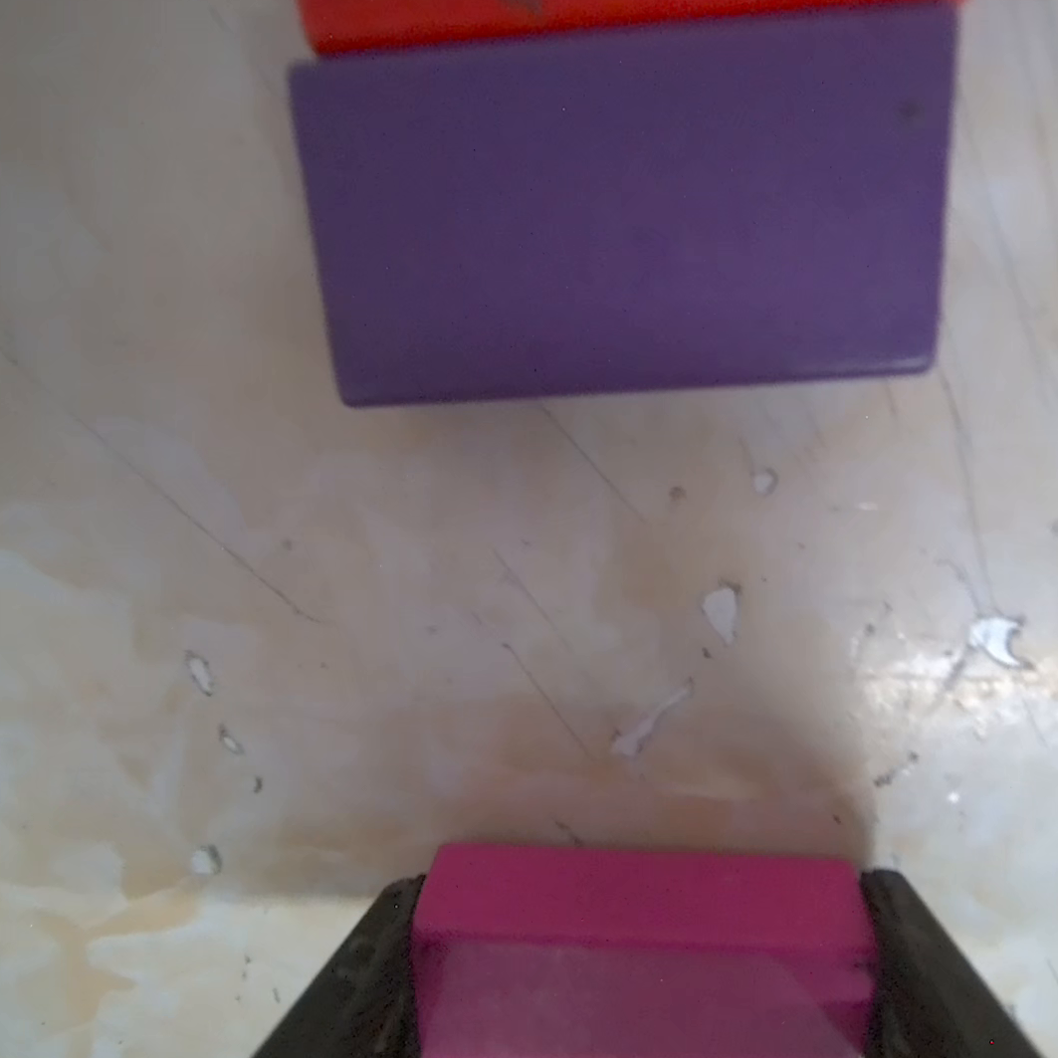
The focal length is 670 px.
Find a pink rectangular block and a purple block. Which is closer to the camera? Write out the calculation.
Pink rectangular block: at (612, 974), depth ≈ 8.2 cm
Purple block: at (632, 207), depth ≈ 6.2 cm
Comparison: 6.2 < 8.2
Answer: purple block
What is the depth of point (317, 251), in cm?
6.5
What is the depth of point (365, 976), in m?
0.08
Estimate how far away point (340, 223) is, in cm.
6.3
